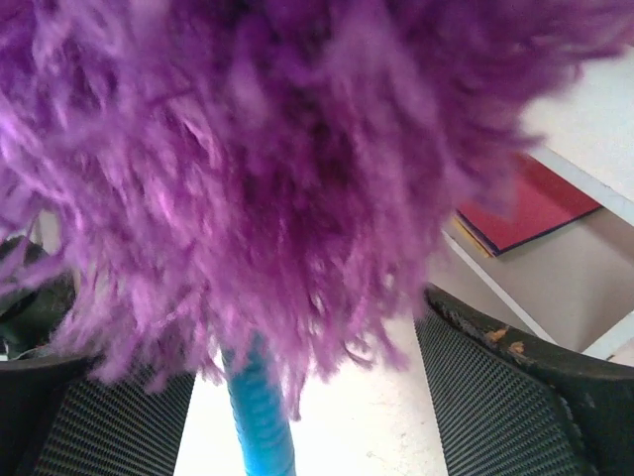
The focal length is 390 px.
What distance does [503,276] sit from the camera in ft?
1.039

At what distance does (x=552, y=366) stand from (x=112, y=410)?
0.086 m

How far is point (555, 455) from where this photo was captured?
0.066 m

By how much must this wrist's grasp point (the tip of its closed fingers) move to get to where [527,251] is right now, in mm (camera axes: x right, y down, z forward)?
(179, -10, 177)

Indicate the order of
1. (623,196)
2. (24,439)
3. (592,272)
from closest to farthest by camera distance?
(24,439) < (623,196) < (592,272)

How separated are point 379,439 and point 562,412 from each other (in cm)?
33.3

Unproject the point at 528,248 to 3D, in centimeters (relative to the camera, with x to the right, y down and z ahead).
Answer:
(17.9, 0.5, 32.9)

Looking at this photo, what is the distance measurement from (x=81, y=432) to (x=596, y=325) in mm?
329

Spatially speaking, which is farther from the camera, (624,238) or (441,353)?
(624,238)

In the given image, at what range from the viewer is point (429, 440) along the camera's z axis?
1.161 ft

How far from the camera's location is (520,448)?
7.4 centimetres

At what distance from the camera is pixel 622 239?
32.9 cm

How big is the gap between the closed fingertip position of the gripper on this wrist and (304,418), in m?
0.268

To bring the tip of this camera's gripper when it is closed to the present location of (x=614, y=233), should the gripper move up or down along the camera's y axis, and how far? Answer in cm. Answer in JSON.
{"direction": "up", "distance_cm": 2.5}

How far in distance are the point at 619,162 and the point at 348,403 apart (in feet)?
0.959

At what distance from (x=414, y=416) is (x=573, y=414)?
343 millimetres

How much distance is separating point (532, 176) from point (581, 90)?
12.1cm

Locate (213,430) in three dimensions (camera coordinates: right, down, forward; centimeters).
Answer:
(-9.7, 17.8, 36.8)

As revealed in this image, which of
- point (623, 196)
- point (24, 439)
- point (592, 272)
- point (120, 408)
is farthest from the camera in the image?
point (592, 272)

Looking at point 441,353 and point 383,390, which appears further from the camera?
point 383,390

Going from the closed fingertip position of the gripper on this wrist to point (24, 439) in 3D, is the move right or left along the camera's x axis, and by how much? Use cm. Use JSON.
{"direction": "left", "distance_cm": 4.3}

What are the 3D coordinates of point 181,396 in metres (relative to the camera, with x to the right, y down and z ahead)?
(-0.042, 0.048, 0.121)

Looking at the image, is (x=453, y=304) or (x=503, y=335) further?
(x=453, y=304)

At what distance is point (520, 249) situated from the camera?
12.93 inches

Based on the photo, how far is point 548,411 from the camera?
65 millimetres

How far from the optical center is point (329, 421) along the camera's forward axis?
0.368 m

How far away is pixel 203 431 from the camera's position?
36.8 cm
